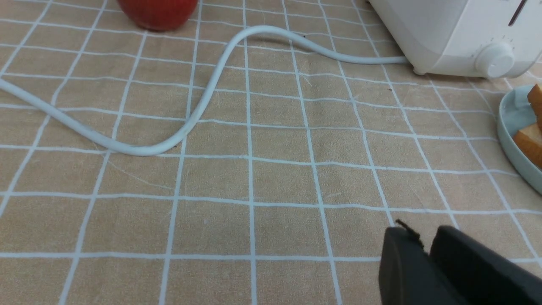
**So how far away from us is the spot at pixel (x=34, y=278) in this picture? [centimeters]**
18.7 centimeters

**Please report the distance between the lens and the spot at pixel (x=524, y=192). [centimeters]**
31.7 centimeters

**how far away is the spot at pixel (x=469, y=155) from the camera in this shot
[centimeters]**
33.9 centimeters

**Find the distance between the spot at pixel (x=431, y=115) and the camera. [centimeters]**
37.0 centimeters

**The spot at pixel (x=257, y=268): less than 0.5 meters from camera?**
yes

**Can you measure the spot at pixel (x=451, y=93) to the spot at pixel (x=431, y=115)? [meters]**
0.053 meters

